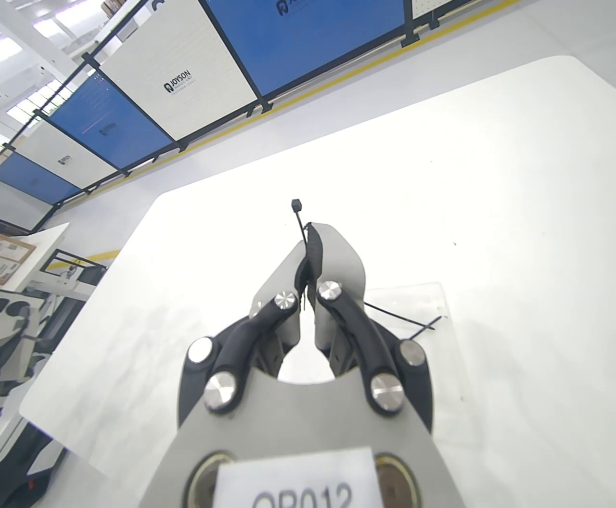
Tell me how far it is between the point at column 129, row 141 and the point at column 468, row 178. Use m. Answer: 3.93
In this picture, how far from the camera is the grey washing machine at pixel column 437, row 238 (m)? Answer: grey washing machine not found
